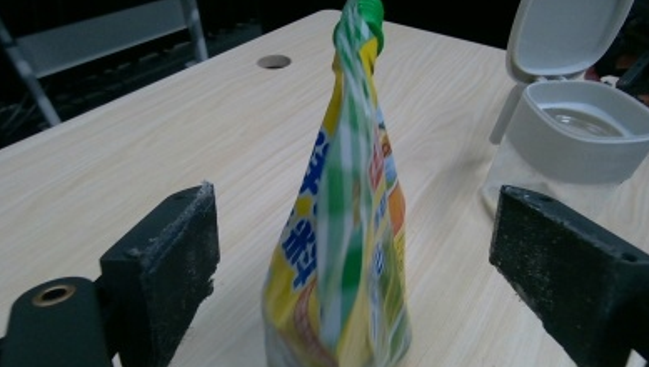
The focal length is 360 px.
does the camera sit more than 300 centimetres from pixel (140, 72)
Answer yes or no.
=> no
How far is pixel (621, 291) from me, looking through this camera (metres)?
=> The camera is 0.063 metres from pixel (621, 291).
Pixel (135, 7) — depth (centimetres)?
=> The depth is 160.4 centimetres.
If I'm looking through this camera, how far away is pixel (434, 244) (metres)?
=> About 0.286 metres from the camera.
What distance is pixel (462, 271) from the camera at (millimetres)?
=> It's 268 millimetres away.
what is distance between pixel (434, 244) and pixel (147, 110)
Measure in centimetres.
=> 35.8 centimetres
